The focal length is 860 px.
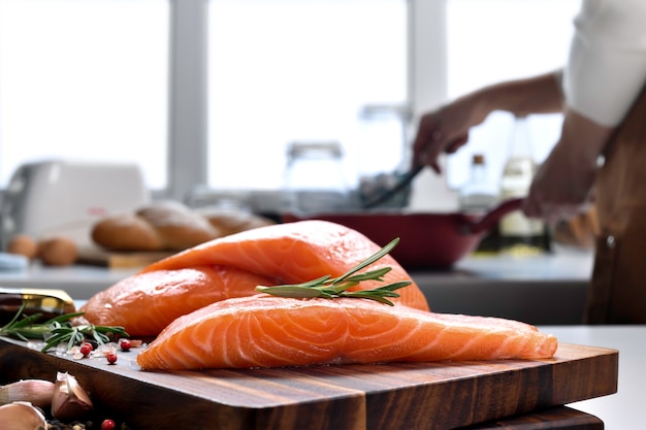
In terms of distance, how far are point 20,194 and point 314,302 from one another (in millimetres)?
2101

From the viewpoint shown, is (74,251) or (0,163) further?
(0,163)

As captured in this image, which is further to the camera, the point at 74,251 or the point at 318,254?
the point at 74,251

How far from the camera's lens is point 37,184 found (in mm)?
2422

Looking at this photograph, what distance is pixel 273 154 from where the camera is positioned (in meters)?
3.65

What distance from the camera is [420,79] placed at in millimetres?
3600

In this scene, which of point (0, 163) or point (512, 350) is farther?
point (0, 163)

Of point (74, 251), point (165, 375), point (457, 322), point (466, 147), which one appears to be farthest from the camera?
point (466, 147)

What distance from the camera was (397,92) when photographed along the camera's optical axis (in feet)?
12.1

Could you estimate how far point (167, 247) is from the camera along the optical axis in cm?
190

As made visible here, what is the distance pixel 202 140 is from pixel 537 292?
2.29 metres

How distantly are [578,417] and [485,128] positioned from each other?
2560 millimetres

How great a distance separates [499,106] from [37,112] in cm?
235

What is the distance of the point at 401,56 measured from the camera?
3646mm

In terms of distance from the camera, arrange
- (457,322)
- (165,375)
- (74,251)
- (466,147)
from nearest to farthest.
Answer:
(165,375), (457,322), (74,251), (466,147)

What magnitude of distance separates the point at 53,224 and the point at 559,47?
7.31 ft

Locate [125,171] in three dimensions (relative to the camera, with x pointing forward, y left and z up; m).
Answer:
(2.55, 0.59, 0.13)

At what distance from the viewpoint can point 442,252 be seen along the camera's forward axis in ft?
5.24

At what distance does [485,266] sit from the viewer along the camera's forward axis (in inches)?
71.1

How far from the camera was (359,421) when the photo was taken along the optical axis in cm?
40

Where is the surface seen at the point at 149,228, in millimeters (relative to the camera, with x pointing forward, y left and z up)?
(1892, 383, -30)

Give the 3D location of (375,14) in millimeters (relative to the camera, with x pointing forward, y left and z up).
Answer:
(3605, -219, 841)

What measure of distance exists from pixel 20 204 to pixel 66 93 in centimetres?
118
